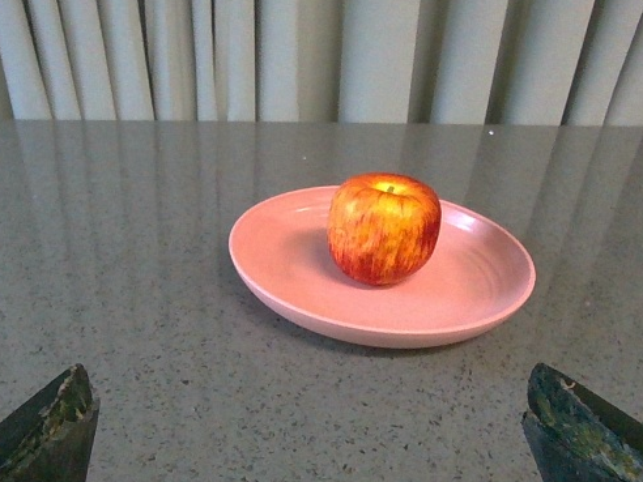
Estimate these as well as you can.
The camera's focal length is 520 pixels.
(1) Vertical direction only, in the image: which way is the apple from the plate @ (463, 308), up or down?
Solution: up
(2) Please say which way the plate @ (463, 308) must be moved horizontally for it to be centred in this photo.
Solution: left
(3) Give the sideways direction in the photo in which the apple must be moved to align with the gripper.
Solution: left
